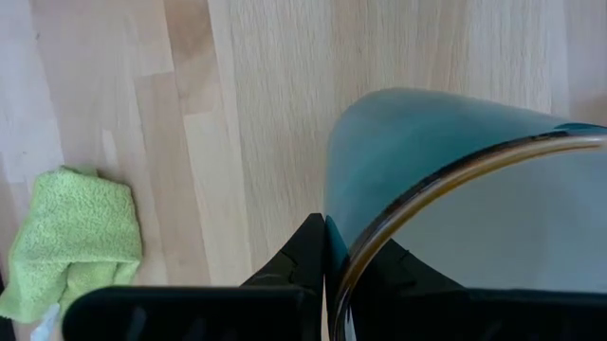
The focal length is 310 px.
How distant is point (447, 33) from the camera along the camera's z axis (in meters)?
0.188

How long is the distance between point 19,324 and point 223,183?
0.941 feet

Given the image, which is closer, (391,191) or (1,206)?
(391,191)

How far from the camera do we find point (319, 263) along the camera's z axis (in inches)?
2.69

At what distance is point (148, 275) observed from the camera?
0.349m

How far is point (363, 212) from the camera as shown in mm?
74

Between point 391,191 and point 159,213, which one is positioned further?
point 159,213

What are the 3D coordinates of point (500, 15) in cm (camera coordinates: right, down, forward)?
(12.0, -9.8, 18.8)

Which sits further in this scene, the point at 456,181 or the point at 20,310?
the point at 20,310

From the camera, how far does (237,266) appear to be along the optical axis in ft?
1.141

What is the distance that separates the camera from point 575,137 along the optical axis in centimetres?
5.8

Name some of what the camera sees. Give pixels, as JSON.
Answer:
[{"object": "teal wall", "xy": [370, 170]}]

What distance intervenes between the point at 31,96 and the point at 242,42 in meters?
0.298

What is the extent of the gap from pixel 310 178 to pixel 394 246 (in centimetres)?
12.2

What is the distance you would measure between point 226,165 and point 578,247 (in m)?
0.299

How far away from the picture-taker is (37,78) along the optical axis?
331 mm

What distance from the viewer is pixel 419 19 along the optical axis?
18.7 centimetres

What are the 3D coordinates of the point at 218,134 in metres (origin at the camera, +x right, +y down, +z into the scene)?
(-0.096, -0.043, 0.335)
